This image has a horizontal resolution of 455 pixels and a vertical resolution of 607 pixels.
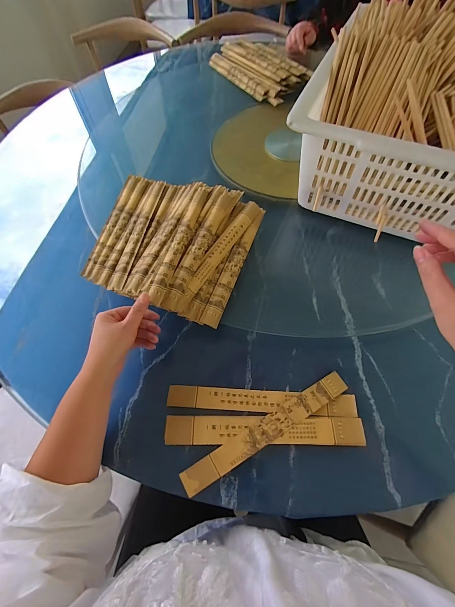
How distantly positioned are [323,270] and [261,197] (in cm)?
21.0

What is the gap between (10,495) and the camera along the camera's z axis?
0.998ft

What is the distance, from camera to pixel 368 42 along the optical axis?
470 mm

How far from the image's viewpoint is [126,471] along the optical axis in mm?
386

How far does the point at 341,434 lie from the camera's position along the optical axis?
1.245 feet

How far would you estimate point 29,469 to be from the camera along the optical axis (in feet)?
1.077

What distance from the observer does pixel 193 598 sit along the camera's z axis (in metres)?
0.234

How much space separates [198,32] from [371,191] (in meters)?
1.490

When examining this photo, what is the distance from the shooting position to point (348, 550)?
44.5 cm

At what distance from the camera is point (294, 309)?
0.489 m

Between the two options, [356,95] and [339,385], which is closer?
[339,385]

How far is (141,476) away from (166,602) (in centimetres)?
17.7

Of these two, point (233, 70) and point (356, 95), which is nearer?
point (356, 95)

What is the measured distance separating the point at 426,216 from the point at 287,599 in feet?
1.684

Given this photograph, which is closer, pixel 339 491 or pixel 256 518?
pixel 339 491

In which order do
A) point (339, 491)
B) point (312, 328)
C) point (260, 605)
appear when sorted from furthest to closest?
point (312, 328) > point (339, 491) > point (260, 605)

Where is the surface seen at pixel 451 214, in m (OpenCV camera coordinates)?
(0.344, -0.137, 0.434)

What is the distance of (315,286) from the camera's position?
0.508 meters

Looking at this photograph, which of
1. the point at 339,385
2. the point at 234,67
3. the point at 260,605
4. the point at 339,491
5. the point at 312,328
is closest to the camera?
the point at 260,605

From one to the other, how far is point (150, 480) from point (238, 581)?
182 millimetres

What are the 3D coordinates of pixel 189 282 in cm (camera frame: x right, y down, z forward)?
(-6.0, -3.3, 44.8)

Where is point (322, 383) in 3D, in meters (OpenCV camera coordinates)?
(0.140, 0.118, 0.419)

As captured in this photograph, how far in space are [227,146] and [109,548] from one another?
763mm
